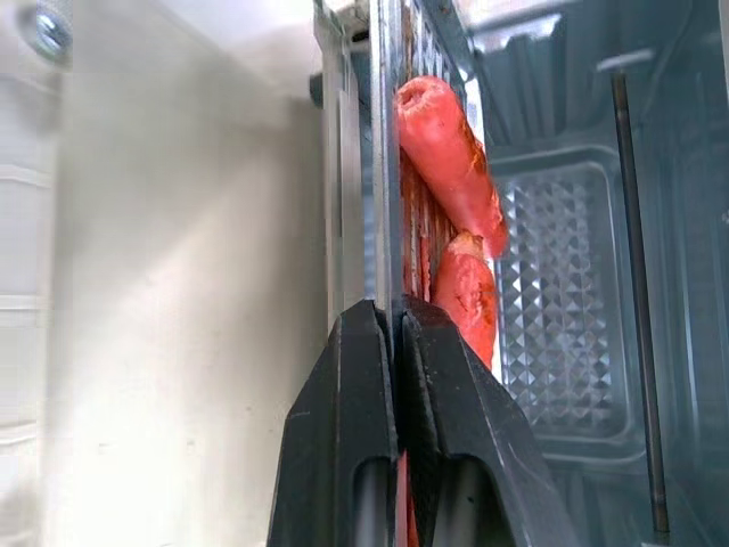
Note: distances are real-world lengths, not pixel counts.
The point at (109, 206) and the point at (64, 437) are 3.3 inches apart.
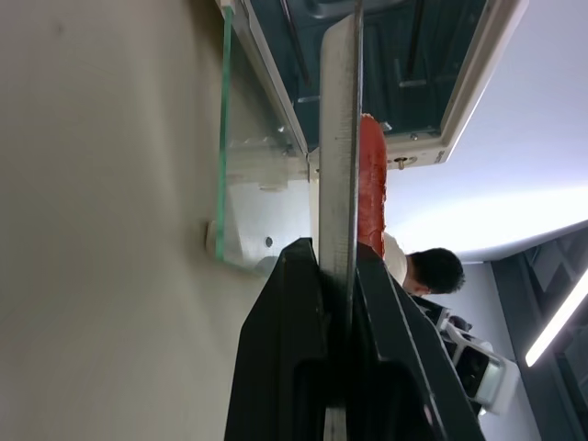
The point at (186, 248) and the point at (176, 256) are 0.3 inches apart.
